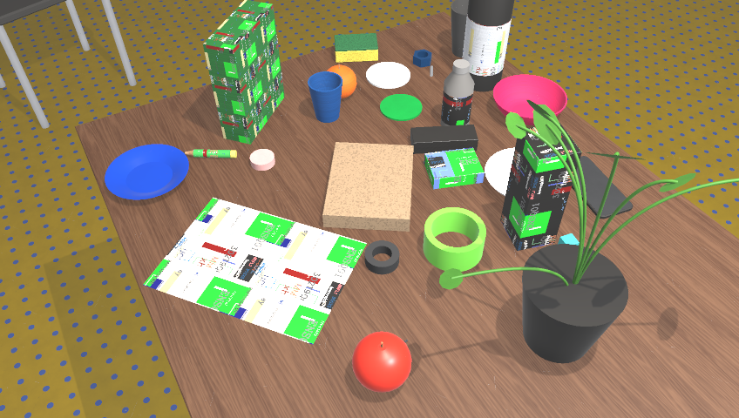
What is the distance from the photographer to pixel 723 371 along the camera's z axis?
35.43 inches

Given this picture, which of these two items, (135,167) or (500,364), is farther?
(135,167)

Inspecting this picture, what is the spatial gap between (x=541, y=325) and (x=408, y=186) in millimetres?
367

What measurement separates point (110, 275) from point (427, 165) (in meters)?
1.210

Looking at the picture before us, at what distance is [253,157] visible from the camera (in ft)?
3.938

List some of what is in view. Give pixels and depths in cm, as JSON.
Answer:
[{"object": "box", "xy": [245, 70], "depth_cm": 115.6}, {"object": "coaster", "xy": [401, 107], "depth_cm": 132.0}]

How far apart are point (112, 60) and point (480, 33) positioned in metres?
2.015

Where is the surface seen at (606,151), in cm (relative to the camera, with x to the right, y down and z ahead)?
(45.2, -11.1, 122.6)

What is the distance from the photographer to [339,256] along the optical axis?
105.1 cm

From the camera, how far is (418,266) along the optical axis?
1.035 meters

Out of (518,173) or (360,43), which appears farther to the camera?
(360,43)

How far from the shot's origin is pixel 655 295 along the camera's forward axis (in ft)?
3.252

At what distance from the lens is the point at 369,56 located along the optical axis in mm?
1435

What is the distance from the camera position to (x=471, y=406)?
34.14 inches

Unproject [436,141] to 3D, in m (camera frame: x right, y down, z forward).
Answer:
(0.125, -0.127, 1.207)

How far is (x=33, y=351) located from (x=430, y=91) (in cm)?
129.8

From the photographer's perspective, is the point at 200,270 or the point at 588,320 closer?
the point at 588,320

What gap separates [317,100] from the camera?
1.250 m
